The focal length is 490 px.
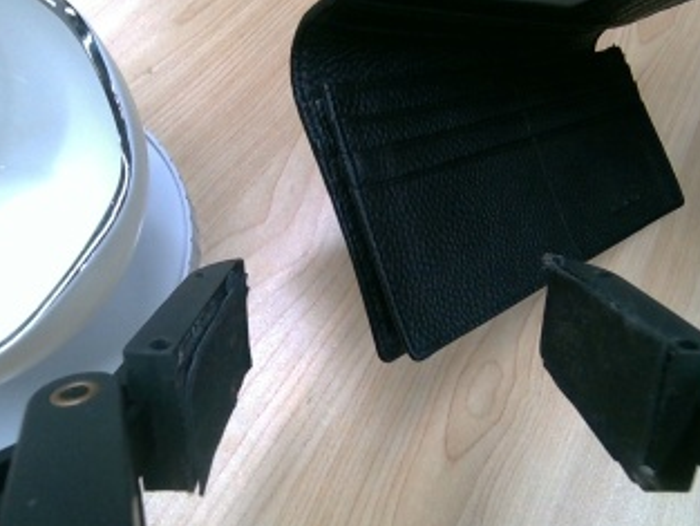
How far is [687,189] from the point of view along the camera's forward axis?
0.255 meters

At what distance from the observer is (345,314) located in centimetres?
20.6

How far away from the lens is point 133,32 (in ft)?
0.824

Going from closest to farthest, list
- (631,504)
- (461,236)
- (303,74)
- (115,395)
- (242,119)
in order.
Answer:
(115,395) < (303,74) < (461,236) < (631,504) < (242,119)

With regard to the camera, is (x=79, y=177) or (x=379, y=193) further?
(x=79, y=177)

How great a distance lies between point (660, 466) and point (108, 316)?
17.5cm

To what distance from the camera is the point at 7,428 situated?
0.536ft

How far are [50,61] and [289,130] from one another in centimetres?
10.5

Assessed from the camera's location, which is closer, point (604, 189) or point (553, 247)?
point (553, 247)

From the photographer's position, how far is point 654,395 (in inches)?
2.82

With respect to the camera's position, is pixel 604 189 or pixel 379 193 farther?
pixel 604 189

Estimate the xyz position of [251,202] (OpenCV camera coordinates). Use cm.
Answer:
(-4.5, -2.8, 22.2)

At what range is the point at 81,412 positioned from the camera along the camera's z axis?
61 mm

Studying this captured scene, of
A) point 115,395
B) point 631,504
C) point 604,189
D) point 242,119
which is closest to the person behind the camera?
point 115,395

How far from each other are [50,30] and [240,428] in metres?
0.148

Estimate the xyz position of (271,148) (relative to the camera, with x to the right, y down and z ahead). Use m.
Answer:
(-0.038, -0.055, 0.234)

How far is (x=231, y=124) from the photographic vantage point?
0.776 feet

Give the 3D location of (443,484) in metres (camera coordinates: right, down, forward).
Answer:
(0.036, 0.084, 0.185)

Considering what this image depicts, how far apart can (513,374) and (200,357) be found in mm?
162

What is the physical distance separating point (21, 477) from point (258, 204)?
6.99 inches

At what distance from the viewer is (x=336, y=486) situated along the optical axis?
180 millimetres

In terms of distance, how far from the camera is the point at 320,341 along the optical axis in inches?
7.90

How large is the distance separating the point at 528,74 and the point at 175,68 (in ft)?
0.558
